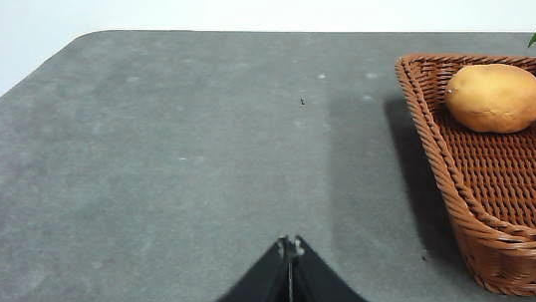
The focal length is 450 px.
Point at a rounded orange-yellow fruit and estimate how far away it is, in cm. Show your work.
Position in the image: (494, 99)
Endpoints: (496, 64), (496, 133)
Apparent span = 133 - 64 = 69 px
Actual span ≈ 6.1 cm
Distance = focal length · actual span / apparent span = 450 · 6.1 / 69 = 39.8 cm
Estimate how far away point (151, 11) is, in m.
0.706
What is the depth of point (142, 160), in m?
0.391
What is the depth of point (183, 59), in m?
0.614
